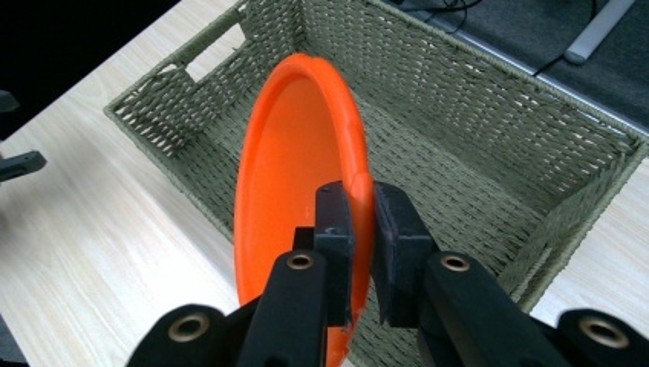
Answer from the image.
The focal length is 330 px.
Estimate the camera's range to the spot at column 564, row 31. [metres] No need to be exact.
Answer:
1.13 metres
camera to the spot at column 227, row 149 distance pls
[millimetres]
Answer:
419 millimetres
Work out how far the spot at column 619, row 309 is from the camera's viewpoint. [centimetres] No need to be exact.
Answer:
30 centimetres
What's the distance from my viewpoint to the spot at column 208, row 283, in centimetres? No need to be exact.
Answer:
36 centimetres
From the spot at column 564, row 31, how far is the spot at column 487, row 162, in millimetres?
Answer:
1116 millimetres
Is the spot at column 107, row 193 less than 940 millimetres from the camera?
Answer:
yes
